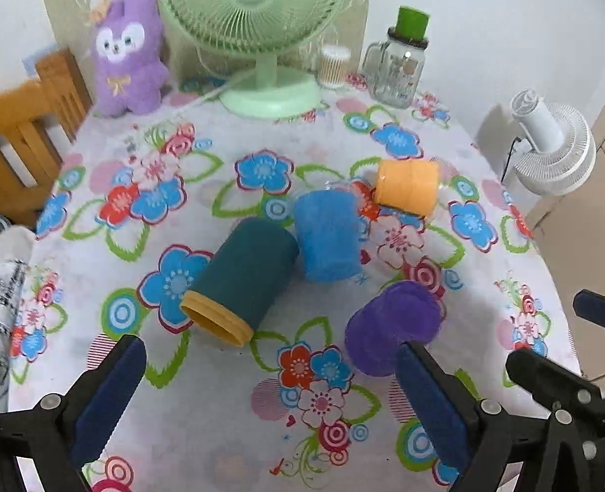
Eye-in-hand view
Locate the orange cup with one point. [407, 188]
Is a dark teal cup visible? yes
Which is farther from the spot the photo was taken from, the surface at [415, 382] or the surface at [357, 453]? the surface at [357, 453]
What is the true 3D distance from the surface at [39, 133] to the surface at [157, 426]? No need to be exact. approx. 65 centimetres
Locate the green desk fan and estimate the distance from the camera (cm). [253, 14], 27 centimetres
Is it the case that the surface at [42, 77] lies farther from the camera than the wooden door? No wooden door in view, so I can't say.
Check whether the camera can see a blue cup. yes
